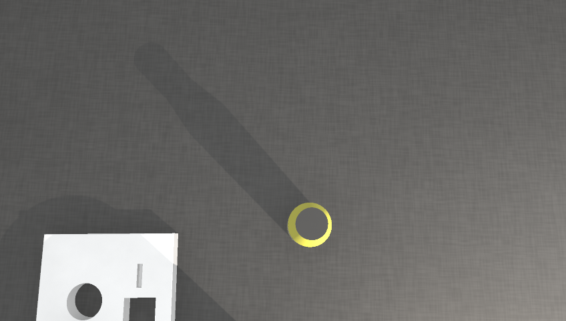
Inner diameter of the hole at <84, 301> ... 39 millimeters
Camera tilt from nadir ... 10°
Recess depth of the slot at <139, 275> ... 7 millimeters
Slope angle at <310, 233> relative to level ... 0°
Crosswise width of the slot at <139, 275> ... 6 millimeters
